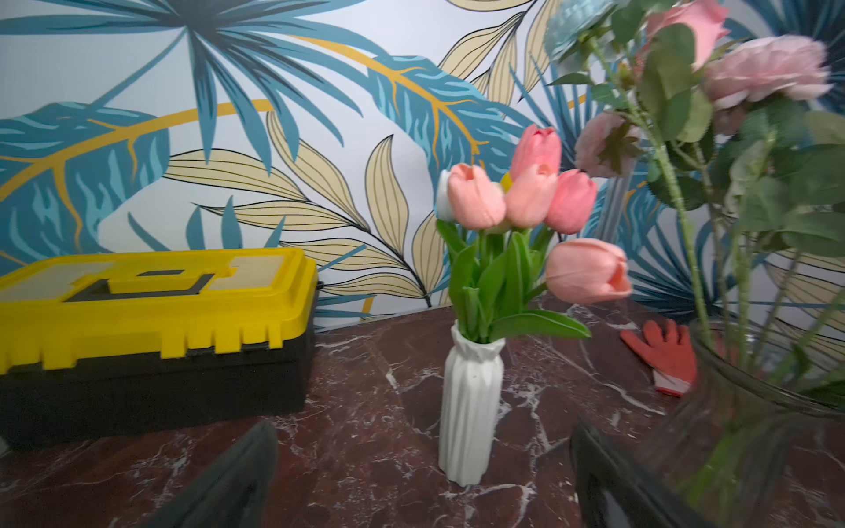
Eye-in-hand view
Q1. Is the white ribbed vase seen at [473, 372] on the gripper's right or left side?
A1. right

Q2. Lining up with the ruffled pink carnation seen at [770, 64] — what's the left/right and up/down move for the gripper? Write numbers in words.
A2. right two hundred seventy millimetres and up one hundred thirteen millimetres

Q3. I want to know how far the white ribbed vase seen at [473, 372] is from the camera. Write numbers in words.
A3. two hundred eighty-three millimetres

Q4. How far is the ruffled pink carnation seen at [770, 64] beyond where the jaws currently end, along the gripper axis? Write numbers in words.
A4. two hundred six millimetres

